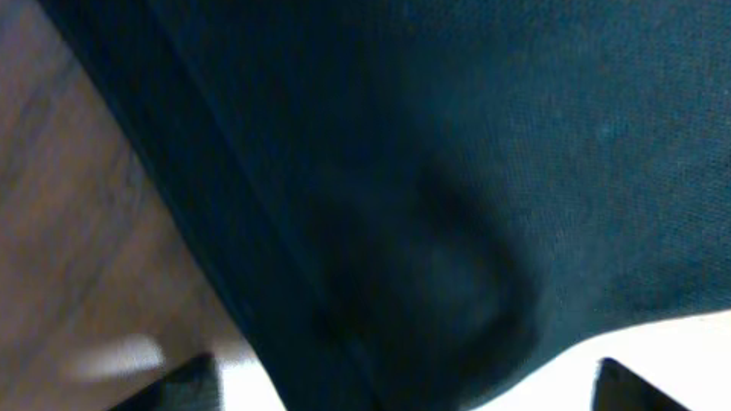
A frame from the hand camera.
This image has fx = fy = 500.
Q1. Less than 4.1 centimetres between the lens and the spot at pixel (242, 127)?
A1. no

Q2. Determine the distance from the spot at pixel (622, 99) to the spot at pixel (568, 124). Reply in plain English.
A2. The direct distance between the spot at pixel (622, 99) and the spot at pixel (568, 124) works out to 1.0 centimetres.

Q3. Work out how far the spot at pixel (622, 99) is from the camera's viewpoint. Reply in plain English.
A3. In camera coordinates, the spot at pixel (622, 99) has a depth of 8.7 centimetres.

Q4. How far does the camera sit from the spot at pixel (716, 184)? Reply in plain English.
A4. The estimated depth of the spot at pixel (716, 184) from the camera is 9.1 centimetres.

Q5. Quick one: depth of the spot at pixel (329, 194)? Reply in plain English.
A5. The spot at pixel (329, 194) has a depth from the camera of 9.5 centimetres.

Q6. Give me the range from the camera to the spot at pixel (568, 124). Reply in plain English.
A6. In this image, the depth of the spot at pixel (568, 124) is roughly 9.0 centimetres.

